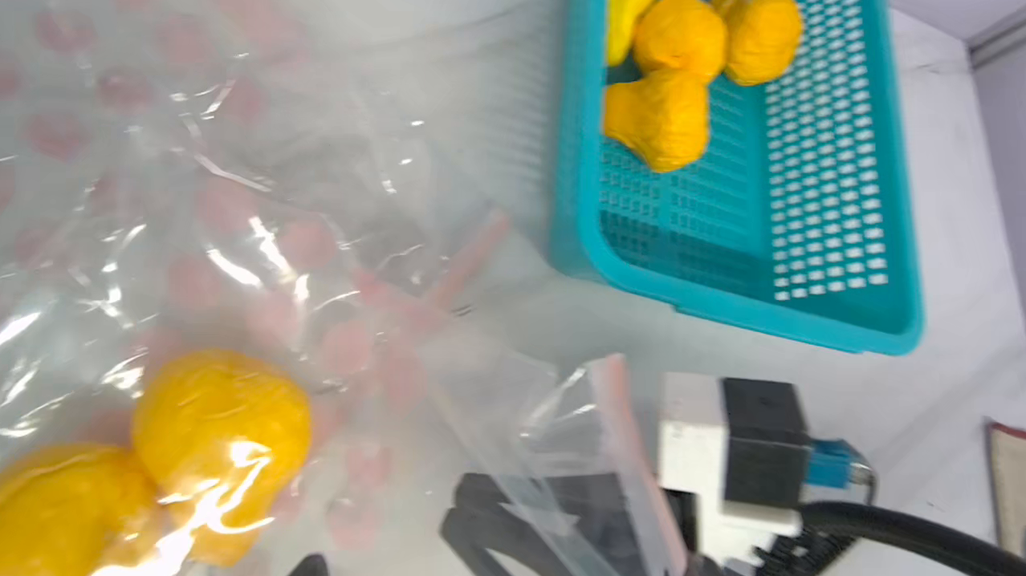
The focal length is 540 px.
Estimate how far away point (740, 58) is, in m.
0.451
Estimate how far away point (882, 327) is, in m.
0.365
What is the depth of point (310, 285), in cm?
30.6
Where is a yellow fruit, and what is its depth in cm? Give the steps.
Location: (220, 422)
Opposite edges: (138, 404), (279, 492)
Span in the image = √((279 - 138)² + (492 - 404)²) = 166 px
Physical span ≈ 6.9 cm
Depth = focal length × physical span / span in the image = 540 × 6.9 / 166 = 22.4 cm
